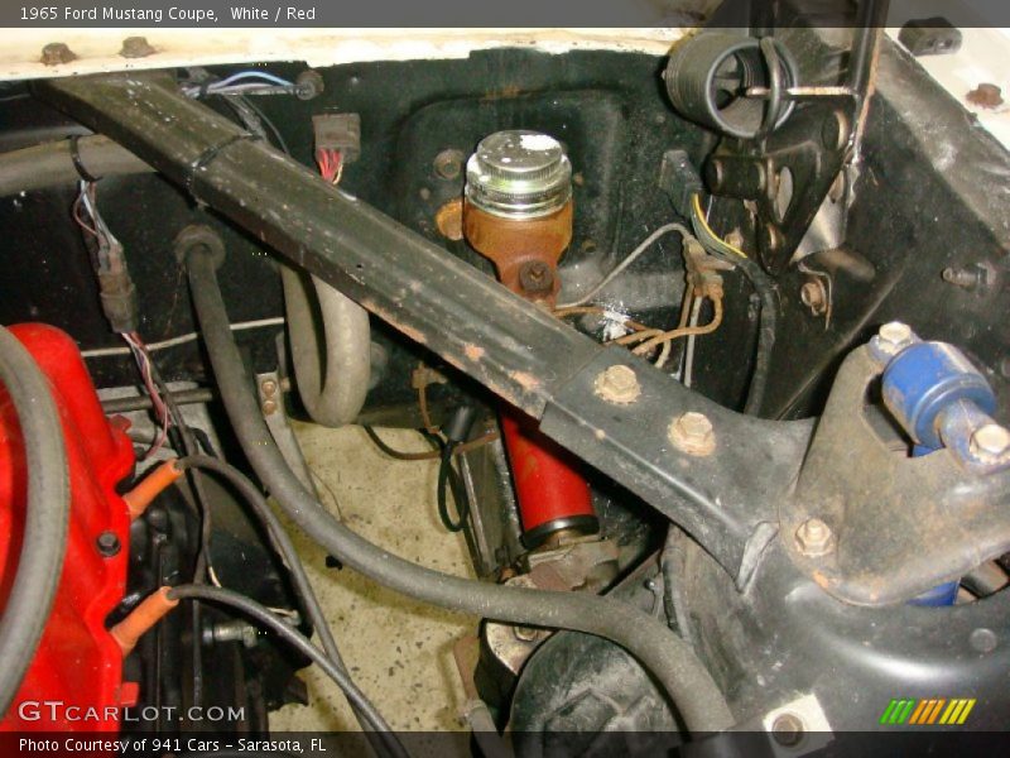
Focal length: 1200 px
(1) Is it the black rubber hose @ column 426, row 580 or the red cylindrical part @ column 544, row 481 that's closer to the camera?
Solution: The black rubber hose
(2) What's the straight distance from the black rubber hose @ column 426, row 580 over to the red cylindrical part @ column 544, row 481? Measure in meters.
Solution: 0.235 m
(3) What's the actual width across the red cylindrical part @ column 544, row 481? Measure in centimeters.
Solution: 4.7 cm
